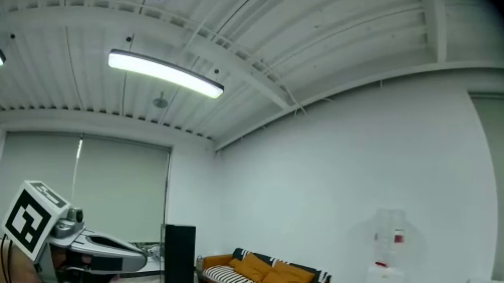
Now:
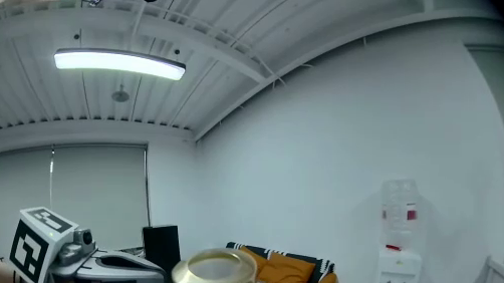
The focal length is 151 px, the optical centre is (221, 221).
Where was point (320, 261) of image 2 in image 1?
[319, 272]
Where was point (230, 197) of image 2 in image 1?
[243, 206]
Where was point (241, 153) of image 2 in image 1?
[258, 168]
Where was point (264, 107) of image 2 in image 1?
[284, 131]
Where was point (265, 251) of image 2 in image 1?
[271, 259]
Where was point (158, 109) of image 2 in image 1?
[187, 118]
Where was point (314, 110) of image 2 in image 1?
[328, 141]
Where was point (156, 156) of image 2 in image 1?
[178, 159]
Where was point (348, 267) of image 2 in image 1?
[343, 279]
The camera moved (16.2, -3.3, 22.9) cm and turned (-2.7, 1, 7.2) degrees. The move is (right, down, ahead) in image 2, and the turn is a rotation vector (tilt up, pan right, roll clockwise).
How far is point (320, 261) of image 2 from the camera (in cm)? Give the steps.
Match in image 1: (319, 272)
Lens distortion: too large to triangulate
Depth: about 136.5 cm
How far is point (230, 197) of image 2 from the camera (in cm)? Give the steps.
Match in image 1: (243, 206)
Lens distortion: small
With the camera's turn undone = (243, 206) rotated by (2.7, -1, -7.2) degrees = (238, 196)
Disparity in x = 238 - 230 = 8 px, too small to triangulate
Depth: about 254.5 cm
